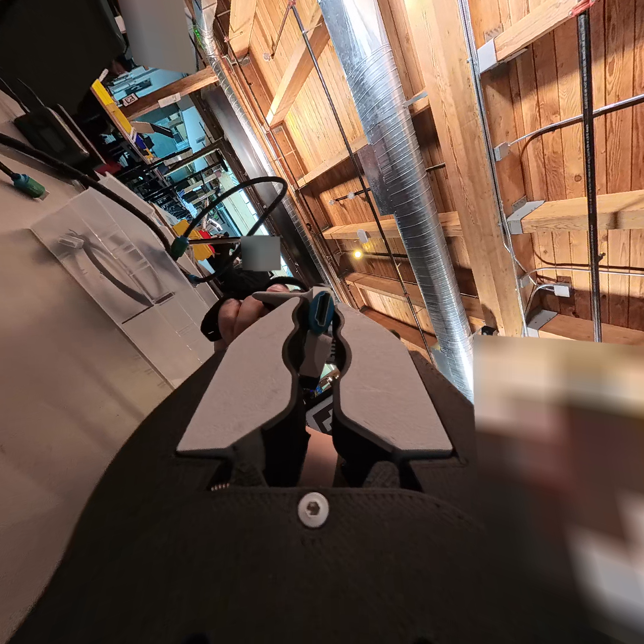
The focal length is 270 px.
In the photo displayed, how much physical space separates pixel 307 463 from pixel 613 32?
2.837 meters

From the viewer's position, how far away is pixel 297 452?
16.60 inches

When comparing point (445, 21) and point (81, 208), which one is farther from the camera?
point (445, 21)

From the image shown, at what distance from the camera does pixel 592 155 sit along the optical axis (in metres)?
1.573

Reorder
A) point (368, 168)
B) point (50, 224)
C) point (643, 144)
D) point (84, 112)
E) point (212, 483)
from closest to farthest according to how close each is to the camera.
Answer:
point (212, 483)
point (50, 224)
point (643, 144)
point (368, 168)
point (84, 112)

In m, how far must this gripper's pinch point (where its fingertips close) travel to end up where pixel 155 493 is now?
0.104

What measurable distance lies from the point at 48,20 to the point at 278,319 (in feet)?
3.325

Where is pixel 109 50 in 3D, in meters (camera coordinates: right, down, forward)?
(-0.653, -0.832, 0.829)

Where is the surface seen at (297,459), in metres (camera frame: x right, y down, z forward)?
(-0.038, 0.214, 0.420)

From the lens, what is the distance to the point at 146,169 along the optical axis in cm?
342.4

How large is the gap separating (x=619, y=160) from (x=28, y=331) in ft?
9.939

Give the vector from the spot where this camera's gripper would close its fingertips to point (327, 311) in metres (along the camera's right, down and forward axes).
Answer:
(0.003, 0.004, -0.019)

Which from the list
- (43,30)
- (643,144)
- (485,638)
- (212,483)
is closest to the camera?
(485,638)

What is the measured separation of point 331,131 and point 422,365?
526.0 centimetres

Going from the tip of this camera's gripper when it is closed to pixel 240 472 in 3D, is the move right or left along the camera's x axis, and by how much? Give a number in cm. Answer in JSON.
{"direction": "left", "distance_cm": 1.7}

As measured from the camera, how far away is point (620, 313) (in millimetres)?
2413

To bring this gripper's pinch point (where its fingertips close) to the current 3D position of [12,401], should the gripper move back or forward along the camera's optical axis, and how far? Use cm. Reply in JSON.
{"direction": "forward", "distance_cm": 2.1}

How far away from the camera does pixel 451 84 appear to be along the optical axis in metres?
1.969

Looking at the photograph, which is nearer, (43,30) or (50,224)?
(50,224)

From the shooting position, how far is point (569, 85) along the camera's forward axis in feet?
6.108

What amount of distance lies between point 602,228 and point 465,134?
119.4 centimetres

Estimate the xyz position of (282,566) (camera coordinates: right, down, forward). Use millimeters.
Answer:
(-6, 39, 43)

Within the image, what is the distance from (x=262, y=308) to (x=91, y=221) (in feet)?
0.814

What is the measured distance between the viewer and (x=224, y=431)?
6.8 cm

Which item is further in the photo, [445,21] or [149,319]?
[445,21]

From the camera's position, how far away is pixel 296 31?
12.215 feet

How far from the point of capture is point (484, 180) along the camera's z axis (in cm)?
227.5
